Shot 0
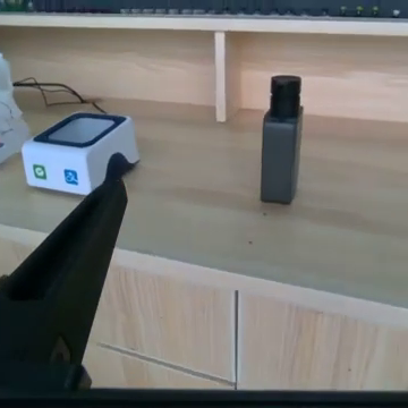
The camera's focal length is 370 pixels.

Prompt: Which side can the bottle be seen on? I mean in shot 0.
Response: Right

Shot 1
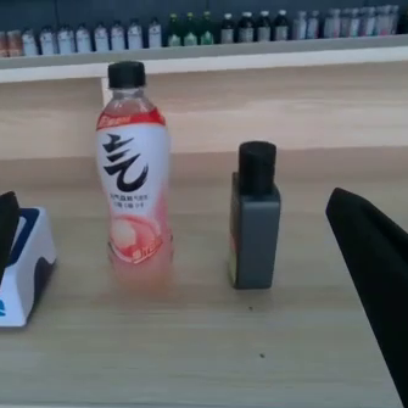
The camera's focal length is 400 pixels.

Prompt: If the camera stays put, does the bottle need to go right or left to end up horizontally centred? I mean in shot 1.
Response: Right

